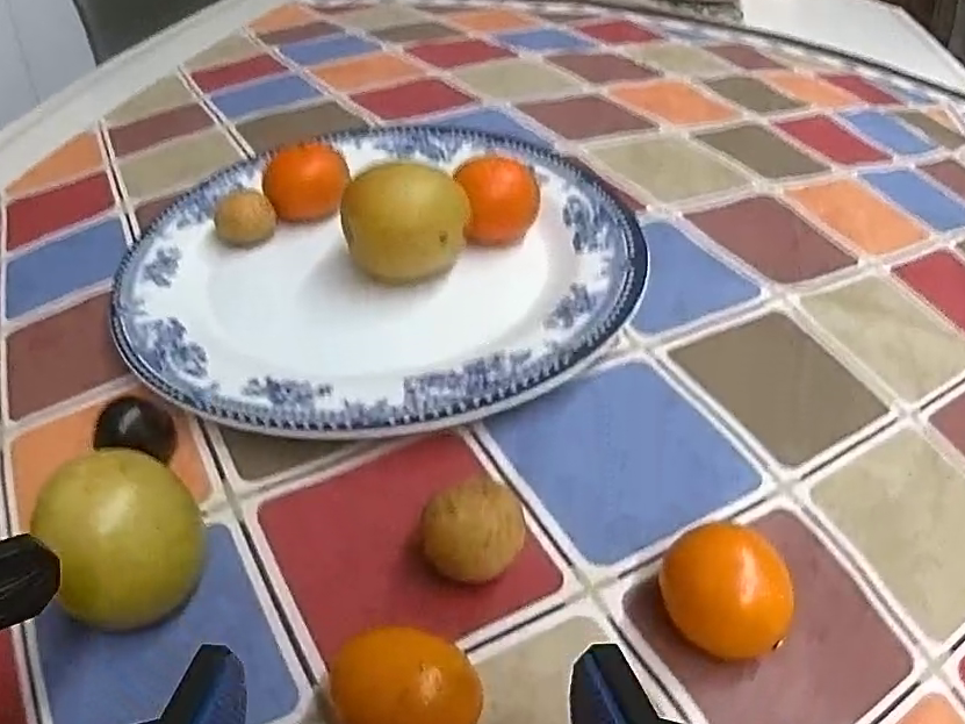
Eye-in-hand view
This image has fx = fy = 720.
If one arm comes in from the left edge of the photo and another from the right, which arm is farther from the large yellow-green fruit at (122, 524), left or right?
Right.
Is it false that the large yellow-green fruit at (122, 524) sits right of the photo's centre?
Yes.
Using screen coordinates where y increases downward, is the dy needed to move a cursor from the large yellow-green fruit at (122, 524) to the orange at (400, 686) positive or negative?
Positive.
